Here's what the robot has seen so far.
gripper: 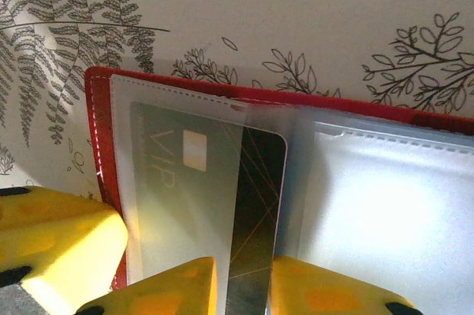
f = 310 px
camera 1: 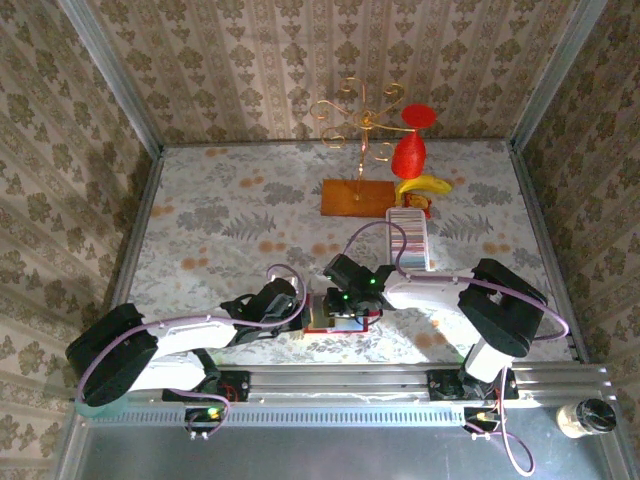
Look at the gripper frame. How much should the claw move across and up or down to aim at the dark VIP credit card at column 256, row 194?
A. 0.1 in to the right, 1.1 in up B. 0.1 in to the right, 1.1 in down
A
